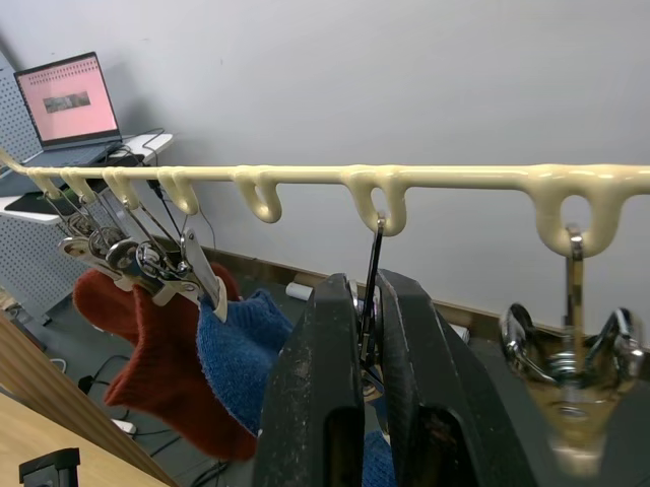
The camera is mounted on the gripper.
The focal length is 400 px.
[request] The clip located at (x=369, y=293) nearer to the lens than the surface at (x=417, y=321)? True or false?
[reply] False
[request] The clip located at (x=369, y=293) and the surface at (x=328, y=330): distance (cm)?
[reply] Looks like 2.8 cm.
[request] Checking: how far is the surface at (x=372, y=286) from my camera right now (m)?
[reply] Around 0.101 m.
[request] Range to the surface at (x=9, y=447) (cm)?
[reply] I'd estimate 37.5 cm.
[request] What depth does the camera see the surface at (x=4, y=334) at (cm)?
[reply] Its depth is about 44.1 cm.
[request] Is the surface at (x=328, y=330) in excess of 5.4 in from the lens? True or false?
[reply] False
